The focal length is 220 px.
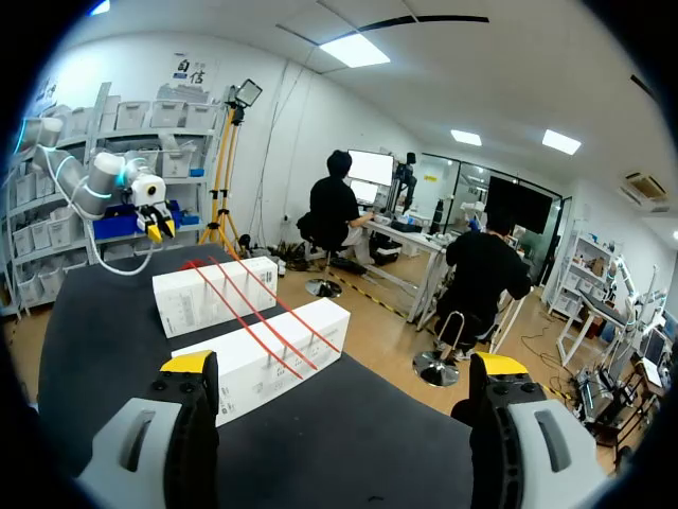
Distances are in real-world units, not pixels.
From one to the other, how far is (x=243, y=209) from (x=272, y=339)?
2.595 m

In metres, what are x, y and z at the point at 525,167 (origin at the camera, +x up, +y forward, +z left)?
(2.106, 3.510, -4.139)

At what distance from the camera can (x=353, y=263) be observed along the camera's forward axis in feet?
9.462

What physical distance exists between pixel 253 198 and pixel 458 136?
13.315 ft

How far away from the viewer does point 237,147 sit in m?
2.117

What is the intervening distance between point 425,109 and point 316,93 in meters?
1.848

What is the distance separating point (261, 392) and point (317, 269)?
2.435m

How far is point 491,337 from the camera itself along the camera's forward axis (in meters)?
1.744

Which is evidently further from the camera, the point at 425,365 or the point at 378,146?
the point at 378,146

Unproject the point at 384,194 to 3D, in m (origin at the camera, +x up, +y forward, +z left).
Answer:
(0.948, 3.148, -0.576)

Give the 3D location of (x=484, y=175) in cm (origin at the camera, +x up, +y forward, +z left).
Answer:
(212.0, 456.2, -354.2)

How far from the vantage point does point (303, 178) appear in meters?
3.032

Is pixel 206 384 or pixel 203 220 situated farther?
pixel 203 220

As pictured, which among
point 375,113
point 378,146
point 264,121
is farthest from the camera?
point 378,146

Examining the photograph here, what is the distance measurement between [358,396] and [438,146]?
6.324 meters

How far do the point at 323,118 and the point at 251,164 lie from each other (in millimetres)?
1352

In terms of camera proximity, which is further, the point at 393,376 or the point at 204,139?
the point at 204,139

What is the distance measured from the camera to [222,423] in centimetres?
21.4

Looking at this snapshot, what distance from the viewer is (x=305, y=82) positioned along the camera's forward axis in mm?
2343

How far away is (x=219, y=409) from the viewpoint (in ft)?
0.667

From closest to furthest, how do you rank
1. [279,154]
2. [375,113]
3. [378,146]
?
[279,154] < [375,113] < [378,146]

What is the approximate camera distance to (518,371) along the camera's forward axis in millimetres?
62

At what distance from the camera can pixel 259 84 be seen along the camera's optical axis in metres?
1.906
